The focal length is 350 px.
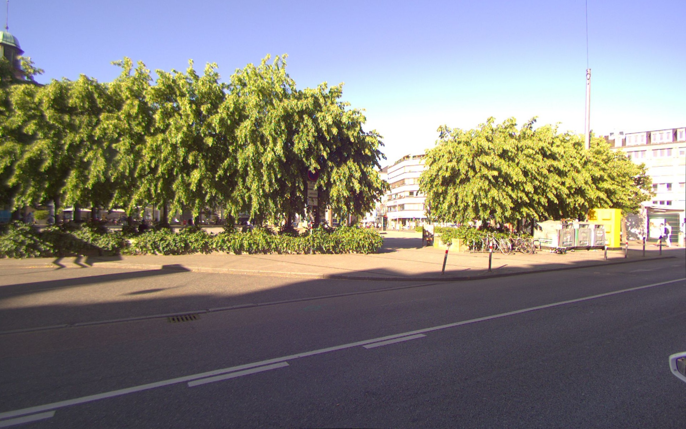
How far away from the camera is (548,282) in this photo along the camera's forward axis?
9.14m

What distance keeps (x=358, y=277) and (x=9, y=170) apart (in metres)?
13.0

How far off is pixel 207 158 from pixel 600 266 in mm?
15386

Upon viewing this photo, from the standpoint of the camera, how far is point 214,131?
54.4ft

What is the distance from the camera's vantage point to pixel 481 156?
57.1 ft

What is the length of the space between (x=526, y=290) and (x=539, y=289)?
0.30m

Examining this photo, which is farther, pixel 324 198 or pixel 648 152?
pixel 648 152

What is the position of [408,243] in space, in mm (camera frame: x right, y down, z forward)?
(3665, 1482, 20576)

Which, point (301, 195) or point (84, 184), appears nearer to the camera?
point (84, 184)

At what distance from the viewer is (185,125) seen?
1321cm

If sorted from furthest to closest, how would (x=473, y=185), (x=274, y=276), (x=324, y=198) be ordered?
(x=324, y=198)
(x=473, y=185)
(x=274, y=276)

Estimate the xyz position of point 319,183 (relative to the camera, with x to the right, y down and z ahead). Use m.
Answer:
(-1.18, -1.46, 16.02)

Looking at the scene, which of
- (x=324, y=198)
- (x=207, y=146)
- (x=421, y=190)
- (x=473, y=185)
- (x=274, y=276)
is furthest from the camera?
(x=421, y=190)

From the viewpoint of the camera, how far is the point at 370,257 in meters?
13.9

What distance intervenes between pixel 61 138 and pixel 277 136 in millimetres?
7433

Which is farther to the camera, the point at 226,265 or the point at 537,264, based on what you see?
the point at 537,264

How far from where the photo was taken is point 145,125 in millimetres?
13399

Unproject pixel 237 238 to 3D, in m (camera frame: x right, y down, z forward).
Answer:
(-4.50, 0.88, 14.61)

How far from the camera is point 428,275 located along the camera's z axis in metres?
10.1

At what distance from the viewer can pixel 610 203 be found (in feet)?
77.4

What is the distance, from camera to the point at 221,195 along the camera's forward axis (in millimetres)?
15046

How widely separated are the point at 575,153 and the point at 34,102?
87.5 feet

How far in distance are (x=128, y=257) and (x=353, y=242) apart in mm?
8672
